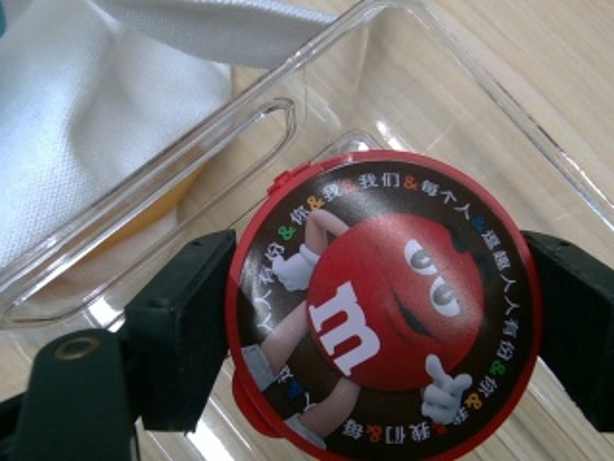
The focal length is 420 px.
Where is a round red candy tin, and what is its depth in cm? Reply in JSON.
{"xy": [384, 306], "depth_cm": 7.6}
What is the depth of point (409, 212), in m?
0.08
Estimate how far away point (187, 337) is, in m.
0.07
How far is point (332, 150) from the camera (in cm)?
17.3
